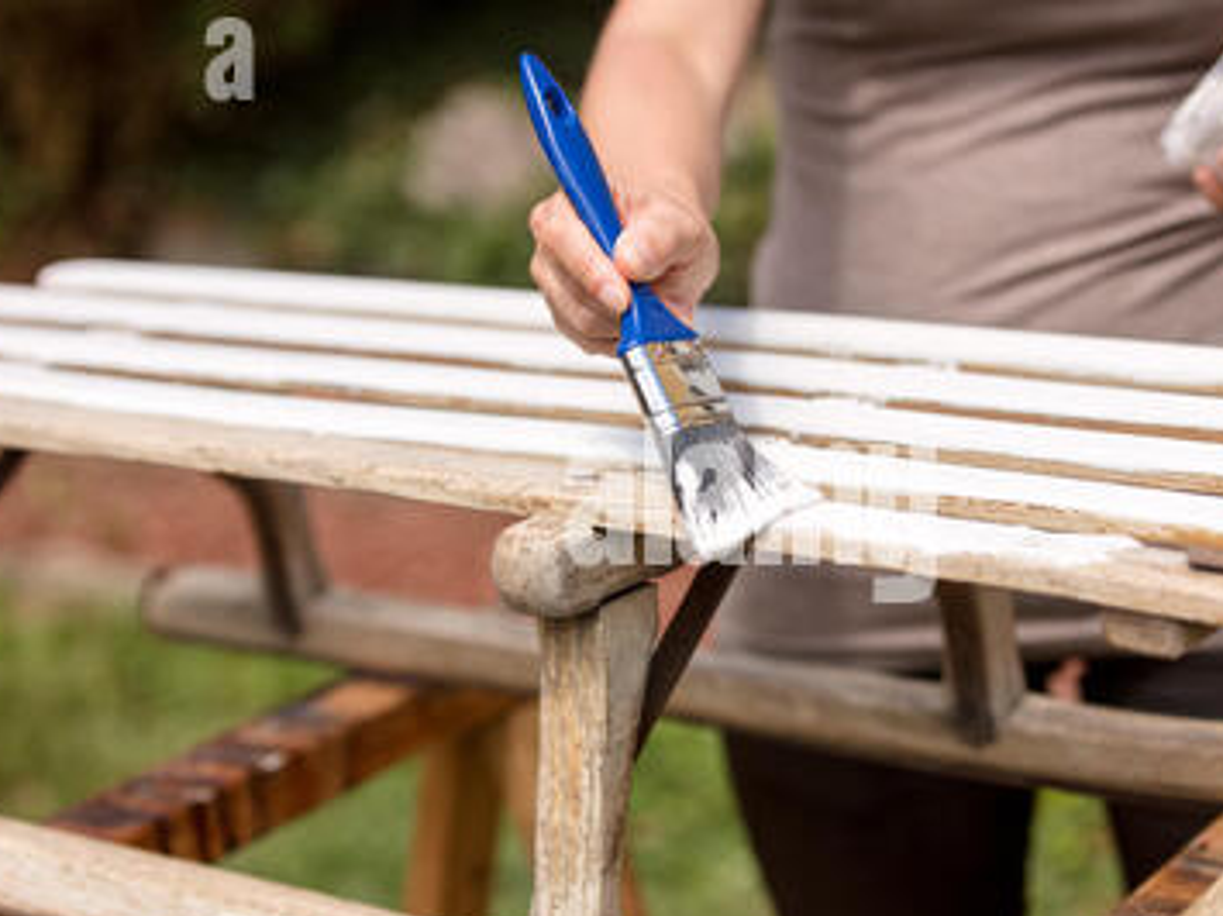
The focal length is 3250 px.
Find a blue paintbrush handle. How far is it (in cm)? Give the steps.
Pixel: (590, 198)
Endpoints: (525, 56), (659, 339)
Size in pixels = sqrt((659 - 525)**2 + (339 - 56)**2) = 313 px
Actual size ~ 13.2 cm
Depth = focal length * actual size / size in pixels = 3250 * 13.2 / 313 = 137.1 cm
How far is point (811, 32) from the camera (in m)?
1.802
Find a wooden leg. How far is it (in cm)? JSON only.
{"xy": [587, 776], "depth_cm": 136.9}
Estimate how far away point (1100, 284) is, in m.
1.743
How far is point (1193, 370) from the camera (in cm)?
146.5
